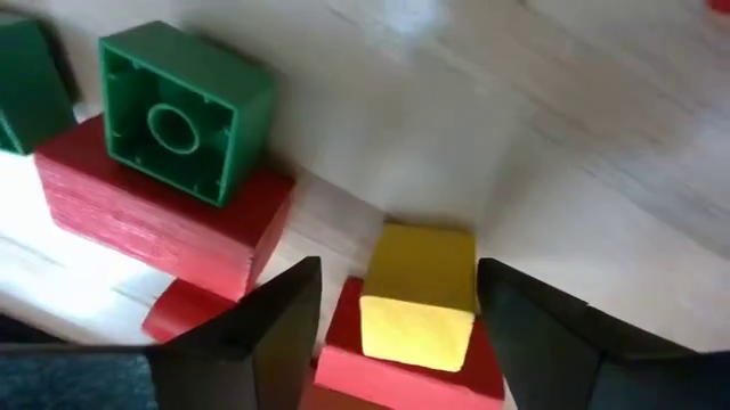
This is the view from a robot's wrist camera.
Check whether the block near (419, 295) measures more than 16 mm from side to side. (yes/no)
Yes.

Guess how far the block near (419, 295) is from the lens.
Around 9.4 cm.

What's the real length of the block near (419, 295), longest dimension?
Around 4.0 cm.

